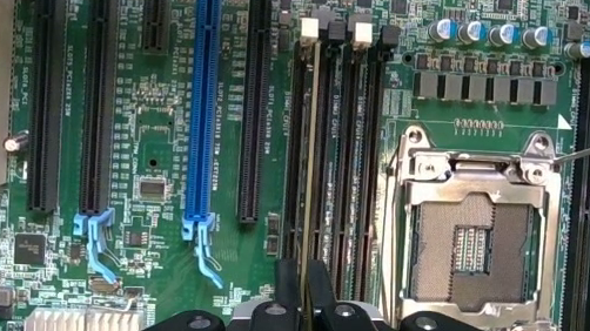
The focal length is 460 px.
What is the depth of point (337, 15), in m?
0.192
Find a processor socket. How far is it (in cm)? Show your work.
Position in the image: (471, 218)
Edge pixels: (381, 229), (557, 236)
Apparent span = √((557 − 381)² + (236 − 229)²) = 176 px
Physical span ≈ 7.8 cm
Distance from the camera = focal length × physical span ÷ apparent span = 460 × 7.8 ÷ 176 = 20.4 cm
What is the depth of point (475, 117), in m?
0.197
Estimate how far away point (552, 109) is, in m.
0.199
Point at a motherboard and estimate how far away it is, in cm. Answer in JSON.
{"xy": [187, 88], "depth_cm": 18.9}
